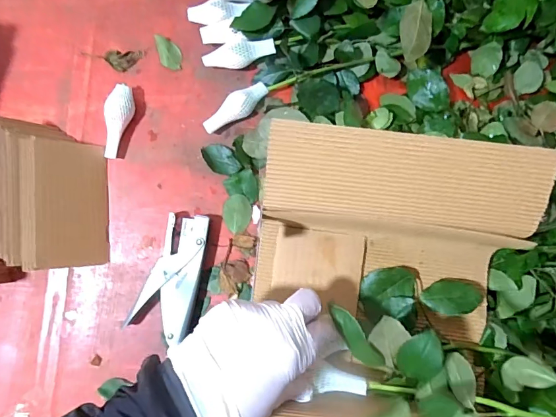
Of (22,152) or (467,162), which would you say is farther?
(22,152)

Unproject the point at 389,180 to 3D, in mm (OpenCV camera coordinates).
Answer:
(83, -21, 308)

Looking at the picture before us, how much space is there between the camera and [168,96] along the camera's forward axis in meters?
0.509

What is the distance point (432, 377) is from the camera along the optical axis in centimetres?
31.5

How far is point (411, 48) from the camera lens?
0.439 m

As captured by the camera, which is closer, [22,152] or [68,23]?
[22,152]

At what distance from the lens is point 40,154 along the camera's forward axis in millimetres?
441

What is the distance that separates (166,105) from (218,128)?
0.250 ft

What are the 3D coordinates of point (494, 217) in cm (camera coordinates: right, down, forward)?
(16.5, 0.7, 31.5)

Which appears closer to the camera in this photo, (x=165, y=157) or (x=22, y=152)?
(x=22, y=152)

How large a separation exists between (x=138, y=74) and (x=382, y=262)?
365 millimetres

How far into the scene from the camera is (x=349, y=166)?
0.306m

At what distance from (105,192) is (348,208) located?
314mm

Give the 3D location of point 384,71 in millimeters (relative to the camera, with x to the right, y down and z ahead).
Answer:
(127, -163, 493)

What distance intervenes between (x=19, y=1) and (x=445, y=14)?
51.8cm

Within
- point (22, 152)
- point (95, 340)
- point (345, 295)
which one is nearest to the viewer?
point (345, 295)

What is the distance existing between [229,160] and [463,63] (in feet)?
1.015

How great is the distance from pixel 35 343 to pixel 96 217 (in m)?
0.160

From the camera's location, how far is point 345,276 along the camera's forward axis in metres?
0.377

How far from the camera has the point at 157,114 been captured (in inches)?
19.94

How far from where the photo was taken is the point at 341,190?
31.3cm

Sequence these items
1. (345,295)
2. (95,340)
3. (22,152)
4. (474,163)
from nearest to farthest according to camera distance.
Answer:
1. (474,163)
2. (345,295)
3. (22,152)
4. (95,340)

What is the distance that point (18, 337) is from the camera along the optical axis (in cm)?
47.4
